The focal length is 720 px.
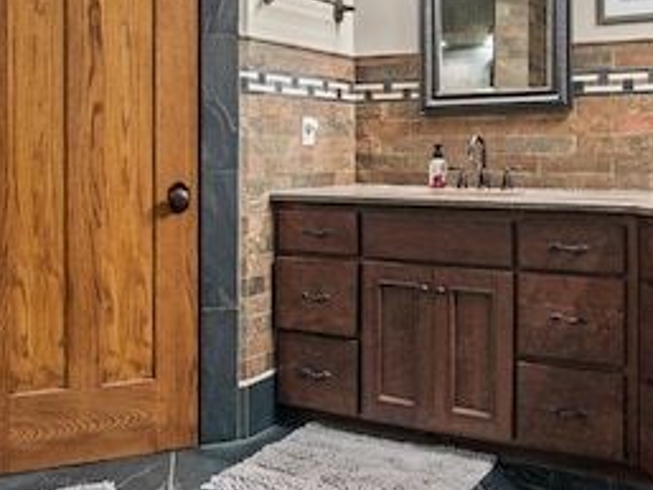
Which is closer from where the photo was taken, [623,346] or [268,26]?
[623,346]

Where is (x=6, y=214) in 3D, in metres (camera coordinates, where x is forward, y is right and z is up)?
(2.63, -0.98, 0.12)

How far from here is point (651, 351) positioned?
6.51 feet

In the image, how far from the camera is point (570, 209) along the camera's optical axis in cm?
209

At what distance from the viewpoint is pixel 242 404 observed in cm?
279

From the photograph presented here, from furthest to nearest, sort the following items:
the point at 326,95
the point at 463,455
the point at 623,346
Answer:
the point at 326,95 > the point at 463,455 > the point at 623,346

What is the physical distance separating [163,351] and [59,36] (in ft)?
3.65

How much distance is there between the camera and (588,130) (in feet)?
8.62

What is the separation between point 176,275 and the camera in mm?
2727

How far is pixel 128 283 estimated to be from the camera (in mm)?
2714

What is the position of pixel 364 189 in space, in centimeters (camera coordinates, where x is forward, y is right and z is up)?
(298, 17, 23)

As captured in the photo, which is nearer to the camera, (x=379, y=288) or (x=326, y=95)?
(x=379, y=288)

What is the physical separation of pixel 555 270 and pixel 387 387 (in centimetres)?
76

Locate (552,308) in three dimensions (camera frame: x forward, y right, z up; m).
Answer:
(2.20, 0.72, -0.20)

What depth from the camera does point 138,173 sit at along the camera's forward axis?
2.67 m

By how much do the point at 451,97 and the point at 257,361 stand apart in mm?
1263

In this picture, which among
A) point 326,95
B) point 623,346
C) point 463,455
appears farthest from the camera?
point 326,95

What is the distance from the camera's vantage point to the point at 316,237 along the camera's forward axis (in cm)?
273

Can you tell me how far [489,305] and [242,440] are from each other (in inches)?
41.2

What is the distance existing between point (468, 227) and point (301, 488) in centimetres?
95

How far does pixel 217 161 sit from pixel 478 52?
110 centimetres

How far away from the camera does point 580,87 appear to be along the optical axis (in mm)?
2625
